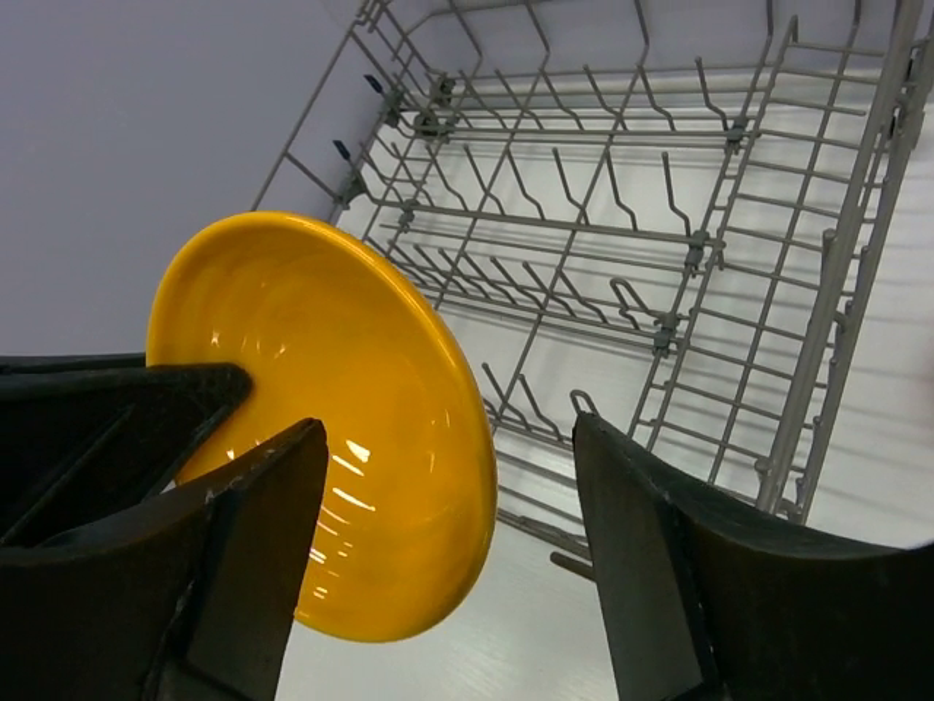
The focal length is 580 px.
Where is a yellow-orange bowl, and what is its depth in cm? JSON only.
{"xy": [273, 292], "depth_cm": 17.9}
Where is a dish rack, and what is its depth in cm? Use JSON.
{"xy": [644, 241], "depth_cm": 49.2}
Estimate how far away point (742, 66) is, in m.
0.503
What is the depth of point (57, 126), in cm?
49.1
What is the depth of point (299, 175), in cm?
58.2
